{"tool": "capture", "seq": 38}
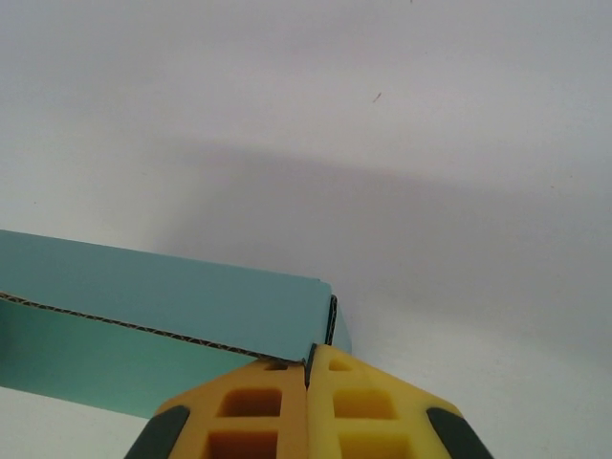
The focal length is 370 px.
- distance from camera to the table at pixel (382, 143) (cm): 23.0
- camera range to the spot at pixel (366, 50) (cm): 25.1
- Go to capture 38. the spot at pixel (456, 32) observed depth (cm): 23.7
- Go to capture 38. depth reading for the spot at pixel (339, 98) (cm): 24.7
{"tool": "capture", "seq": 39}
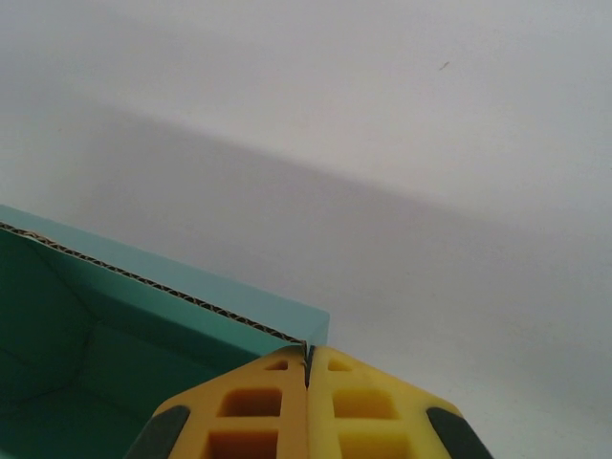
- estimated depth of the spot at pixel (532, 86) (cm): 22.7
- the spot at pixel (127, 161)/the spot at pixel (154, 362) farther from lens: spot at pixel (127, 161)
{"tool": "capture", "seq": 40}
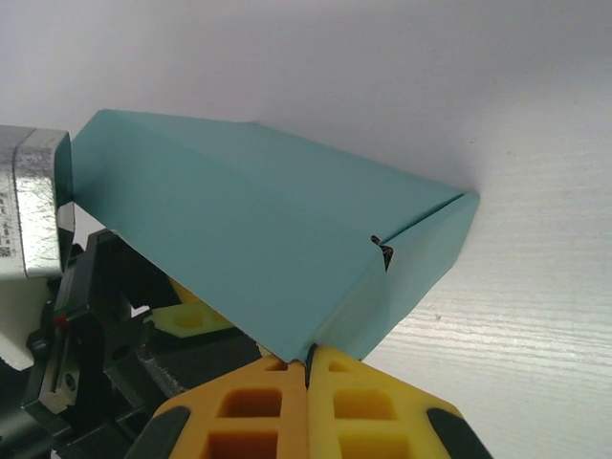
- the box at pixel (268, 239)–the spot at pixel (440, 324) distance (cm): 14.0
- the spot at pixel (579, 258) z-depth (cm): 16.1
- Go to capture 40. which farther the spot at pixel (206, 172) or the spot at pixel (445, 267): spot at pixel (445, 267)
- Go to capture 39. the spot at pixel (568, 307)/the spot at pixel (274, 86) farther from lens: spot at pixel (274, 86)
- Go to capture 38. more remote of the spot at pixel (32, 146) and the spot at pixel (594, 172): spot at pixel (32, 146)
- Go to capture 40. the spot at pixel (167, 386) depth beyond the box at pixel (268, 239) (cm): 2.1
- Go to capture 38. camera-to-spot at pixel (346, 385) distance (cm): 7.2
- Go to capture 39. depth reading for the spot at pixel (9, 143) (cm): 28.1
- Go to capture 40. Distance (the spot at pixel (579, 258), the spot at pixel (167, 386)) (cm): 17.4
